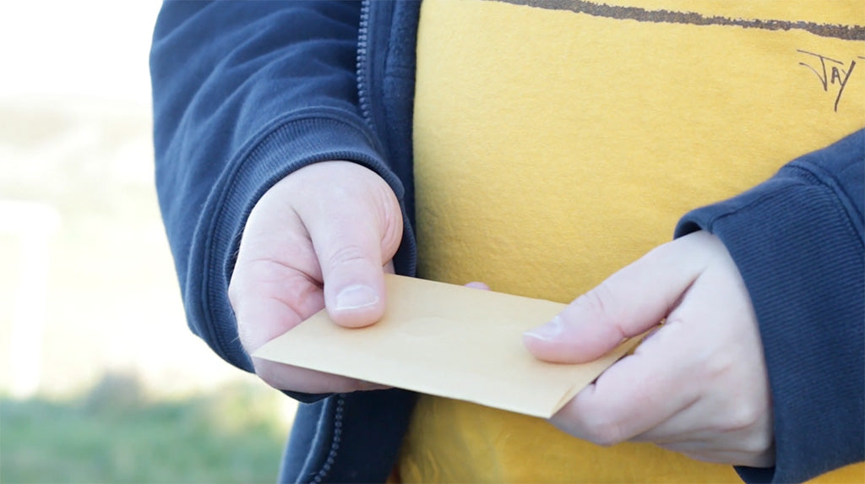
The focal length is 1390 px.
- Tell me if pixel column 340, row 119 is farther away than the tan paper envelope near column 446, row 347. Reply YES or NO.
- YES
- What's the straight distance from the tan paper envelope near column 446, row 347 over to pixel column 495, row 93?
- 13.7 cm
- how far is it pixel column 783, row 56 to pixel column 629, row 231
- 9.5 cm
- Tell me the distance from the viewpoint to pixel column 495, row 93.
- 61.1 cm
- What depth does the camera see pixel column 783, row 56 at?
- 56.4 cm
- What's the z-distance of pixel column 629, row 231 from the camera?
- 58.4 cm
